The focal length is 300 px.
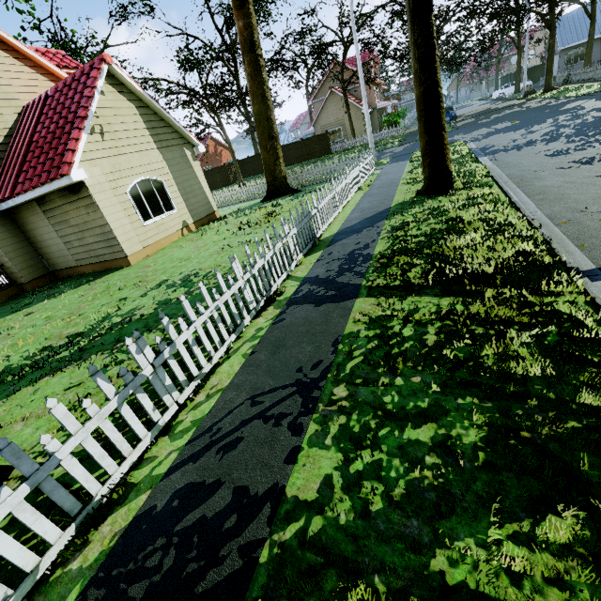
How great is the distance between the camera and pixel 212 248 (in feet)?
32.4

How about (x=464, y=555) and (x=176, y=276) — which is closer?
(x=464, y=555)

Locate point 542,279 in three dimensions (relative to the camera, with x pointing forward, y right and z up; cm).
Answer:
(389, 313, 27)

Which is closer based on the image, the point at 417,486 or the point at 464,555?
the point at 464,555

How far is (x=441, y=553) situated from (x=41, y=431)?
459cm

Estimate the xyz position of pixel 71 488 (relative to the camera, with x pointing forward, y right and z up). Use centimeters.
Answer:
(296, -225, -185)

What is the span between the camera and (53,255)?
12547mm

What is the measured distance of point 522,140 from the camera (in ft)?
41.0

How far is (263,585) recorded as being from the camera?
189cm

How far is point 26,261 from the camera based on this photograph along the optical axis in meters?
12.4

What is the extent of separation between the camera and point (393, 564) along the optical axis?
6.07ft

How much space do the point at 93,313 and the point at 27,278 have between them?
26.6 ft

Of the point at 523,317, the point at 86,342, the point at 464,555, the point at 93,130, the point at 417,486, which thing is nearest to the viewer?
the point at 464,555

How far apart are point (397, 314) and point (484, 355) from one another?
1.21m

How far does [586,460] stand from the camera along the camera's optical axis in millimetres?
2049

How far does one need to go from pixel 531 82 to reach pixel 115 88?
53.2m

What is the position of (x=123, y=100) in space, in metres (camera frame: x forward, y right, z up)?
(11.29, -6.65, 7.53)

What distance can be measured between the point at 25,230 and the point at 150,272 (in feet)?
24.4

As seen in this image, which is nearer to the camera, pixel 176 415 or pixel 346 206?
pixel 176 415

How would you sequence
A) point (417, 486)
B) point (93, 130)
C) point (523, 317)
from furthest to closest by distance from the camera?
point (93, 130) → point (523, 317) → point (417, 486)

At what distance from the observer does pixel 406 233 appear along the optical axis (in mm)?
6660

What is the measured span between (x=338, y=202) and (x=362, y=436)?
329 inches

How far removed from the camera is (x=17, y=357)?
20.7 feet
